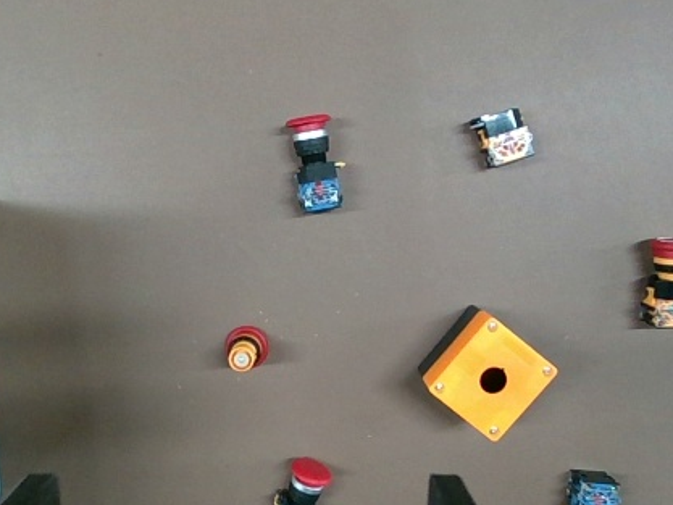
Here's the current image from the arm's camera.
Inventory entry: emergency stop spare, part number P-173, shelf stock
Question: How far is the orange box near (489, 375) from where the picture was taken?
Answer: ~51 cm

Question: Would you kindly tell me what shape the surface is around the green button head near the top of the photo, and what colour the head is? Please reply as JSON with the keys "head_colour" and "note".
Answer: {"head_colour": "red", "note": "The button head near the top is red, not green, and the surface around it looks flat."}

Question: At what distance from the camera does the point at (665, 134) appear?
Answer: ~55 cm

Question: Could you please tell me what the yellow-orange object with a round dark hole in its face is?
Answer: A push-button enclosure box

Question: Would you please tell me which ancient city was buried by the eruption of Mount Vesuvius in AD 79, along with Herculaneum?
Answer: Pompeii

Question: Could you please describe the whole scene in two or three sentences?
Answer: Several small electrical parts are spread out on a plain grey surface, including push buttons with red heads and blocks with blue or pale, patterned sides. A yellow-orange box with a black base and a round hole in its face lies towards the lower right. Dark shapes, probably parts of the gripper, show at the bottom edge.

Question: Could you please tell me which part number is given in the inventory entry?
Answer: P-173

